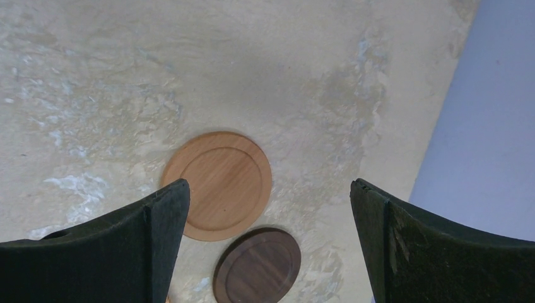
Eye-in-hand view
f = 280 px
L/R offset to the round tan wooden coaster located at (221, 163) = Left by 4 cm
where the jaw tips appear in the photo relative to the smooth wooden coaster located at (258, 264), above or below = Above
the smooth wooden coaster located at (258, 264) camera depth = 25 cm
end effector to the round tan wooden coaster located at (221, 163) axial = 5 cm
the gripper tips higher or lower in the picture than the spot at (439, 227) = Higher
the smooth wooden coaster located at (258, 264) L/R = Left
